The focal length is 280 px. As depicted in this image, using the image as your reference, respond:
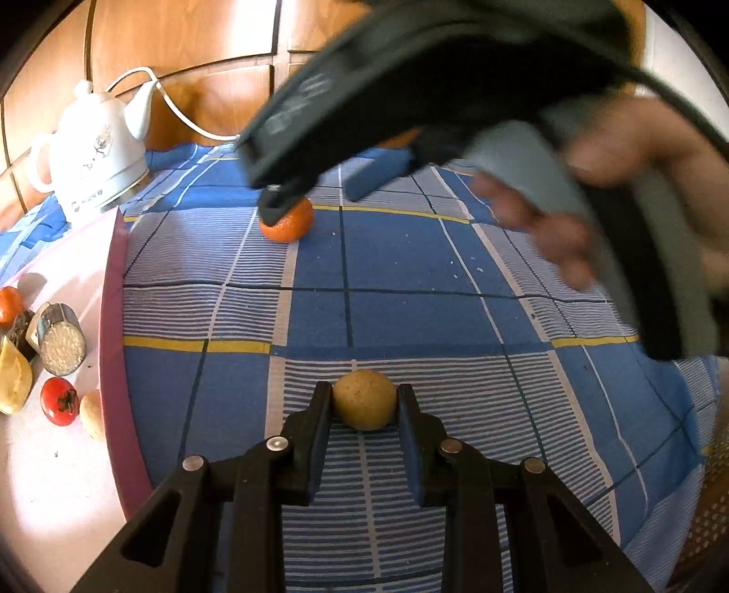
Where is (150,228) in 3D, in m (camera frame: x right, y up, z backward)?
(-0.196, 0.082, -0.195)

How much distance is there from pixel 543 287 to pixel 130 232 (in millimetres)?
386

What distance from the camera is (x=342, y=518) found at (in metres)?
0.09

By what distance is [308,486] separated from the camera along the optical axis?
6.4 centimetres

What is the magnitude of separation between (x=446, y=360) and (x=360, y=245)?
10.9cm

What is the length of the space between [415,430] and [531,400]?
0.305 feet

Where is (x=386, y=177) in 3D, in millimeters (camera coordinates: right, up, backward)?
(15, 86, -157)

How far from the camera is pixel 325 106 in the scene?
5.2cm

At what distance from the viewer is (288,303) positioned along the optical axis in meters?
0.16

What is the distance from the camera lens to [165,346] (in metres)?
0.13

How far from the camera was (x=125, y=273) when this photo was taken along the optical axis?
0.513 feet

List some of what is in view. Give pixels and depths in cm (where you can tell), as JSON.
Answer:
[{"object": "small orange fruit", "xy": [9, 305]}, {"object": "small round tan fruit", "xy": [364, 400], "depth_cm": 10.6}, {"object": "yellow wedge", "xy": [13, 381]}, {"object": "blue plaid tablecloth", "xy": [410, 255], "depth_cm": 20.8}, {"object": "small red tomato-like fruit", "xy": [59, 401]}]

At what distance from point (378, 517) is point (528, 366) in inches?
4.90

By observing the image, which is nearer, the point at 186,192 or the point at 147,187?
the point at 186,192

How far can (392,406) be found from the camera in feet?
0.36

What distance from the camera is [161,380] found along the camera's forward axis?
0.370 feet

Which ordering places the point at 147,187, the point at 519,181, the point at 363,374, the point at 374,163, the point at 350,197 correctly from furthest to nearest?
1. the point at 147,187
2. the point at 350,197
3. the point at 374,163
4. the point at 363,374
5. the point at 519,181
